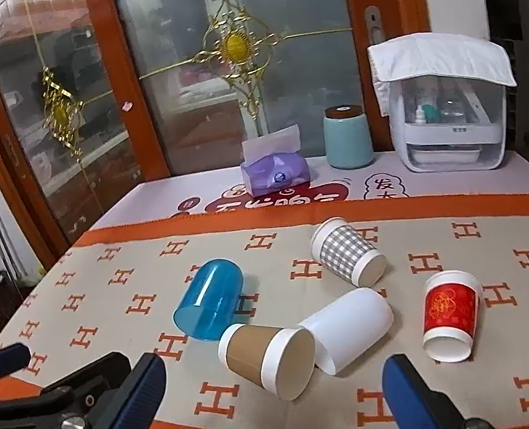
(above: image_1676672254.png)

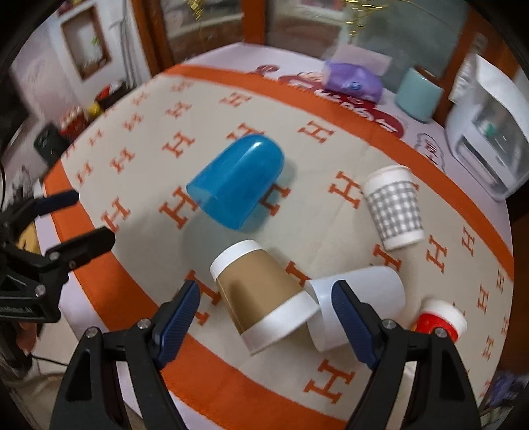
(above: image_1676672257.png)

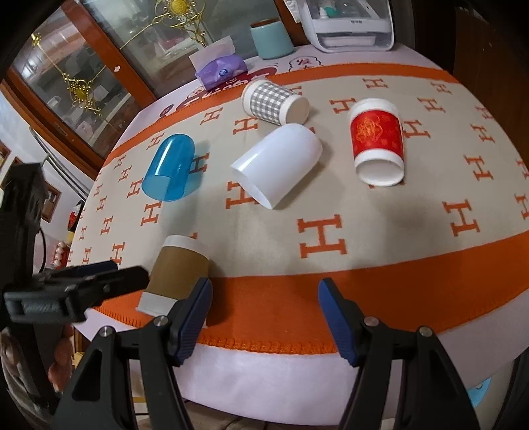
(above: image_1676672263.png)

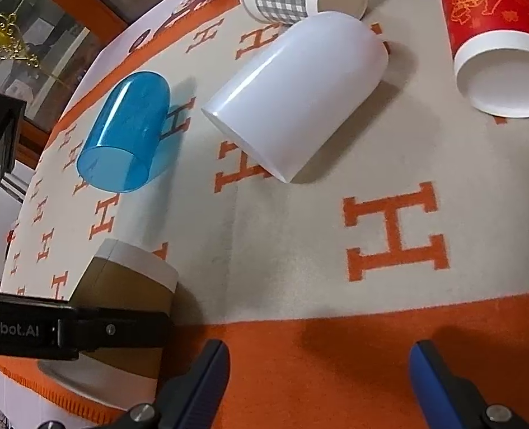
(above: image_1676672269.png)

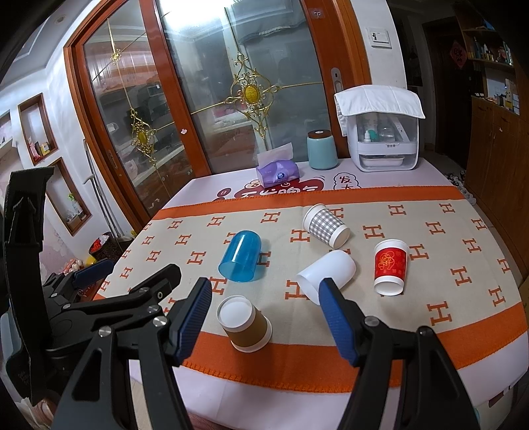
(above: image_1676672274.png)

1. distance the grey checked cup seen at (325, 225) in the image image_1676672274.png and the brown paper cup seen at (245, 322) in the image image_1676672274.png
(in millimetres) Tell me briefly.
It comes to 249 mm.
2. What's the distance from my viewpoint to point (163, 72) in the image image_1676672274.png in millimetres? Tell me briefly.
628 mm, roughly.
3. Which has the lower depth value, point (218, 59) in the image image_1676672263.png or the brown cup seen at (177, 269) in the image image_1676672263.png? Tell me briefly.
Closer: the brown cup seen at (177, 269) in the image image_1676672263.png
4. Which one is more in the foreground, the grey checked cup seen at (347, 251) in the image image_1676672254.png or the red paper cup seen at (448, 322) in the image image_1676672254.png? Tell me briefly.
The closer one is the red paper cup.
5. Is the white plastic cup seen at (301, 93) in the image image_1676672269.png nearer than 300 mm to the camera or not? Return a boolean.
true
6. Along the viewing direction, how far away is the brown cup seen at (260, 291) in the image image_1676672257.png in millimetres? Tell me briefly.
I'd say 144 mm.
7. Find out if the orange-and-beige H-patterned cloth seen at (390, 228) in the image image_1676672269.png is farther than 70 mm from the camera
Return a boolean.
true
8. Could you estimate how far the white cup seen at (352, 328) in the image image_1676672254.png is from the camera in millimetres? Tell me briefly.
Roughly 308 mm from the viewpoint.
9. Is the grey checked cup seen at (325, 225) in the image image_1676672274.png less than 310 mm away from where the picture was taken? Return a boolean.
false
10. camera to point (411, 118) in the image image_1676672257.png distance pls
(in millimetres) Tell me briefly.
357 mm.
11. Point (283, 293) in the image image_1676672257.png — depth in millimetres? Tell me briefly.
143 mm, roughly.
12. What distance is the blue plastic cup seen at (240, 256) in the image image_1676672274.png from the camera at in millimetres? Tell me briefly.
About 383 mm from the camera.
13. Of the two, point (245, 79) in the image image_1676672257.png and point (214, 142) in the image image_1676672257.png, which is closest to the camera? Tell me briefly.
It looks like point (214, 142) in the image image_1676672257.png is nearer.
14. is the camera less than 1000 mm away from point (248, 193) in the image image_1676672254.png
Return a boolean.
true
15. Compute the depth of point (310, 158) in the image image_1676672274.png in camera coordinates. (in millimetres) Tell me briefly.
Its depth is about 723 mm.
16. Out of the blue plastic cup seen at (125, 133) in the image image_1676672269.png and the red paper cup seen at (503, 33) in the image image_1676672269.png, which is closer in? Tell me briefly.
The red paper cup is in front.
